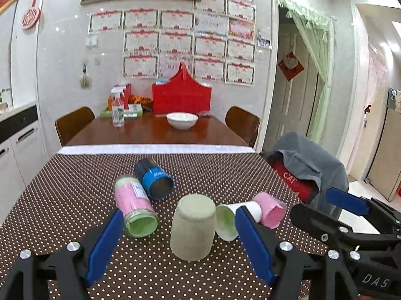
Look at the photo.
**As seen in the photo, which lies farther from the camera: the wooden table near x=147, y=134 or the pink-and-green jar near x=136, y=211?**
wooden table

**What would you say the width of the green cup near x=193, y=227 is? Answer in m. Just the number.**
0.069

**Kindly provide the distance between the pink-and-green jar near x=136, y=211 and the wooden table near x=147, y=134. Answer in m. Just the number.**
0.589

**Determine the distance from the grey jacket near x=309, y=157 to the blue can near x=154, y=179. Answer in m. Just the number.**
0.709

